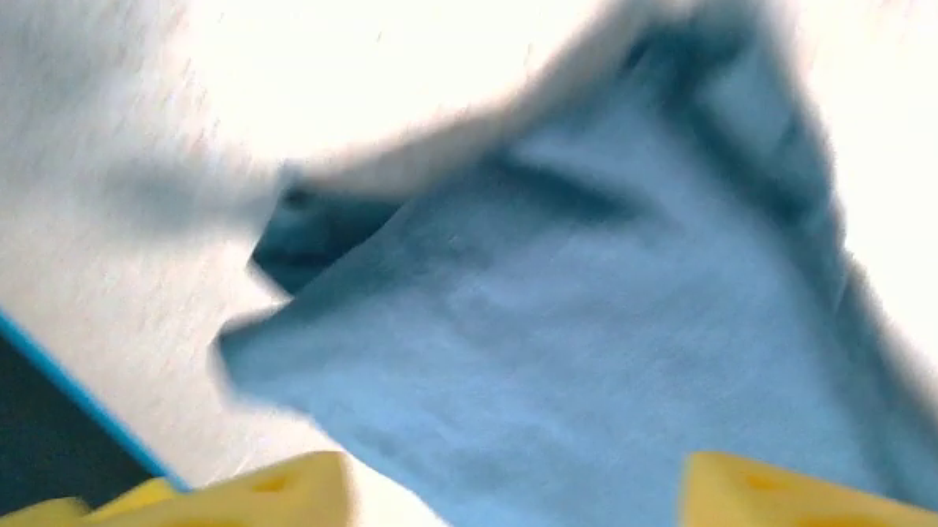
my fingertips and the blue cloth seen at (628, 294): how far apart, in inches? Format: JSON
=> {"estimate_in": 3.4}
